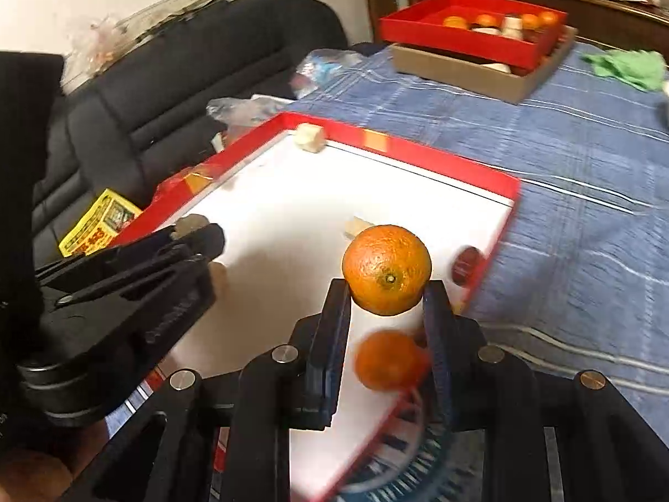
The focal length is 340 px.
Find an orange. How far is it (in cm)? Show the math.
Location: (387, 265)
Opposite edges: (367, 311), (403, 228)
Apparent size = √((403 - 367)² + (311 - 228)²) = 90 px
Actual size ≈ 3.2 cm
Distance = focal length · actual size / apparent size = 340 · 3.2 / 90 = 12.1 cm
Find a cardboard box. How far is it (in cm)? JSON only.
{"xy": [458, 72], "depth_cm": 40.3}
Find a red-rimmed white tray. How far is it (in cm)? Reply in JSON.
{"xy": [283, 202], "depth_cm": 28.3}
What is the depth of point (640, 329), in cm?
16.3
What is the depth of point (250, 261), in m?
0.239
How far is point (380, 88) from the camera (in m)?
0.437
